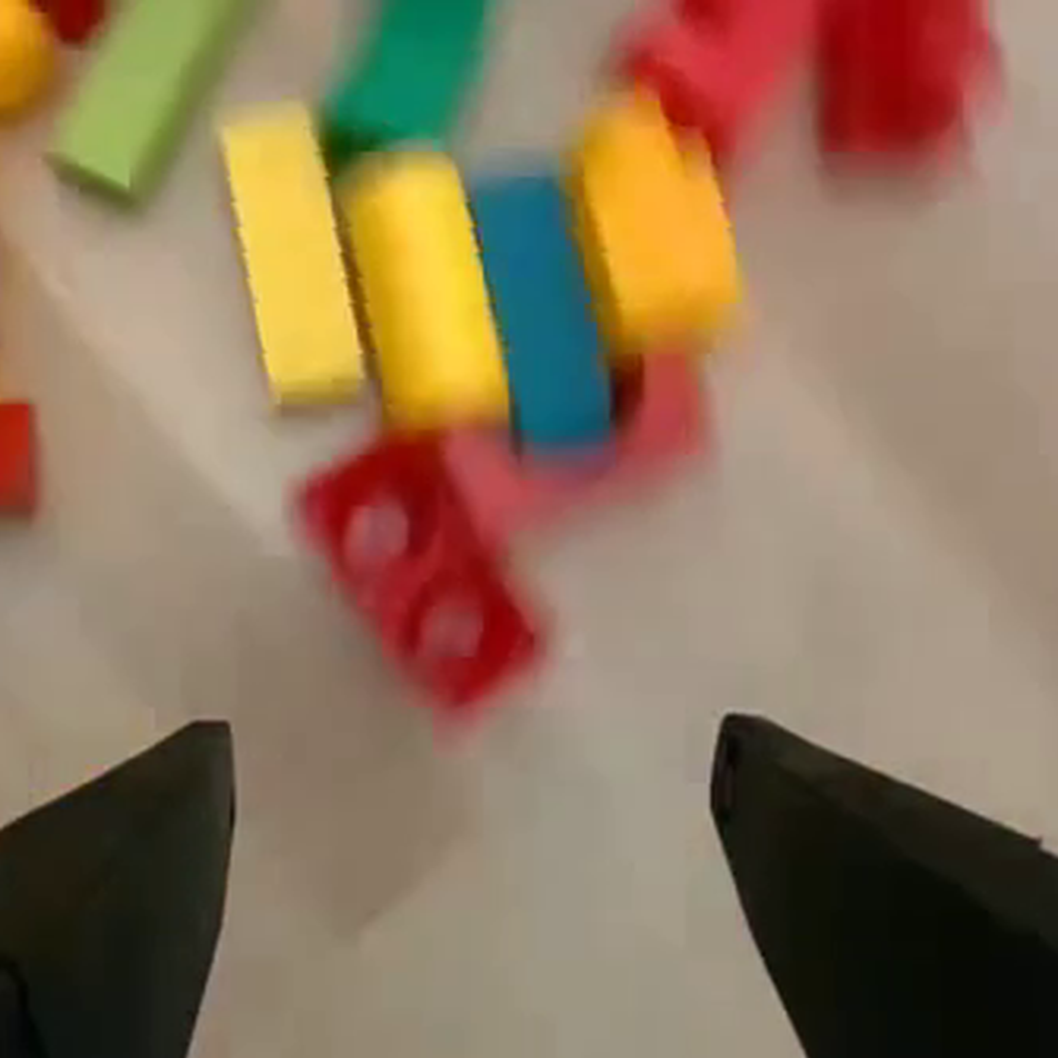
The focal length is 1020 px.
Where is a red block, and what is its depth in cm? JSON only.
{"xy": [415, 585], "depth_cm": 23.5}
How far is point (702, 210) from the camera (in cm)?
24.8
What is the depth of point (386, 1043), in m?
0.257
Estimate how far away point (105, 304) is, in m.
0.267
